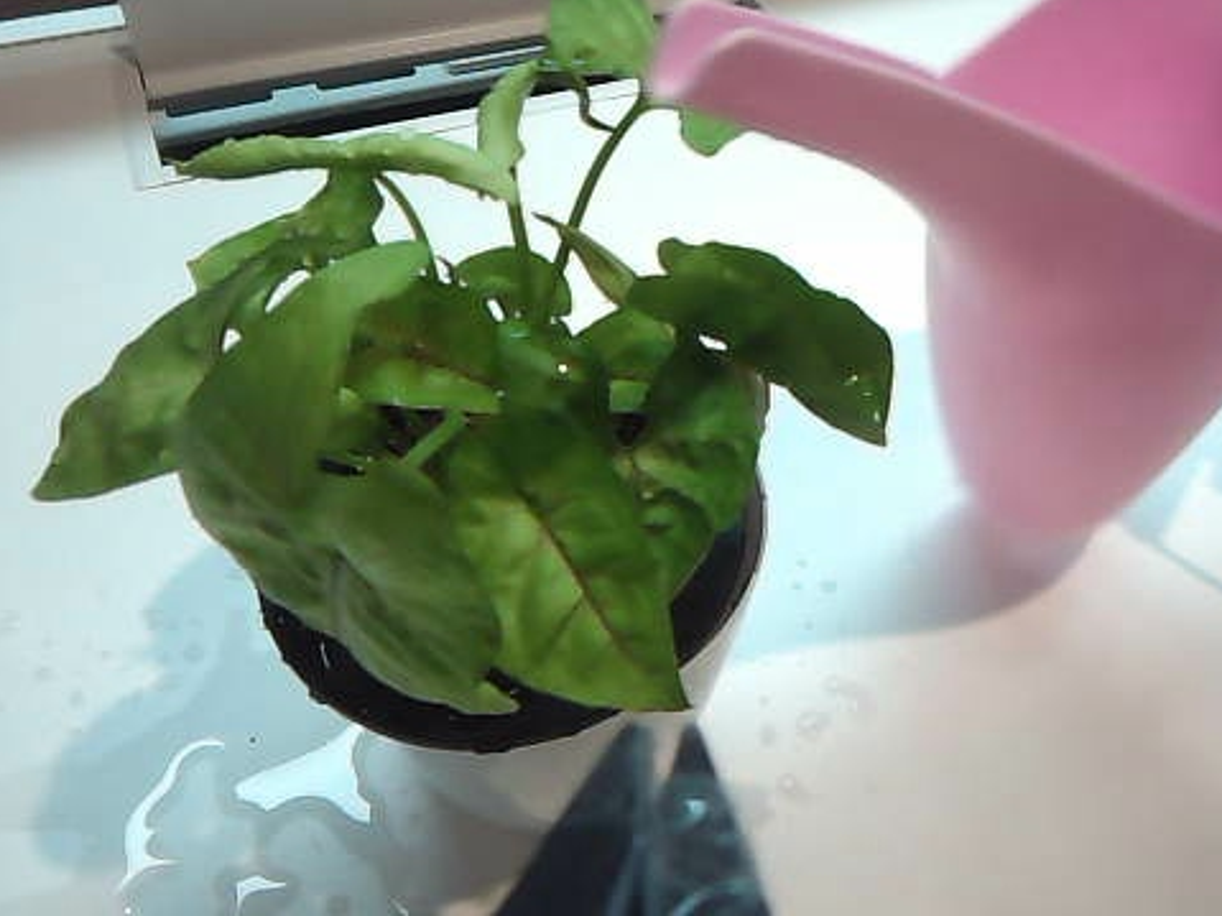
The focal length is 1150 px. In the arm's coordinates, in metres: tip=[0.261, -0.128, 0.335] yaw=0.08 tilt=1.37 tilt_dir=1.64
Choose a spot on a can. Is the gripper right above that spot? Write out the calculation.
Can: at (1139, 253)
Where the gripper would land: below the image
Gap right in the image ≈ 0.114 m
Gap up in the image ≈ 0.208 m
Image right, in the arm's axes = (cos(yaw), sin(yaw)) = (cos(0.08), sin(0.08)) = (0.997, 0.080)
Image up, in the arm's axes = (-sin(yaw), cos(yaw)) = (-0.080, 0.997)
Move = gap right × image right + gap up × image up = 0.114 × (0.997, 0.080) + 0.208 × (-0.080, 0.997) = (0.097, 0.216) m
Target = tip + move = (0.261, -0.128) + (0.097, 0.216) = (0.358, 0.088) m
Distance to move = √(0.097² + 0.216²) = 0.237 m
Lined up (within 0.02 m)? 0.237 ≥ 0.02, so no
